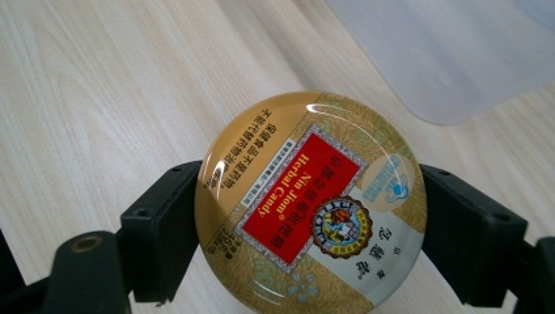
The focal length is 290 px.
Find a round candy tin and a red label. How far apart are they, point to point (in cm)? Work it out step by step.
Round candy tin: pixel (310, 199), depth ~ 7.4 cm
Red label: pixel (314, 179), depth ~ 7.4 cm
Offset in the image plane ~ 0.5 cm
Depth offset = 7.4 - 7.4 = 0.0 cm
Straight-line distance = sqrt(offset in the image plane**2 + depth offset**2) = sqrt(0.5**2 + 0.0**2) = 0.5 cm
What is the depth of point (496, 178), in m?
0.17
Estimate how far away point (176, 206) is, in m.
0.07
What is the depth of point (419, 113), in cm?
17.3
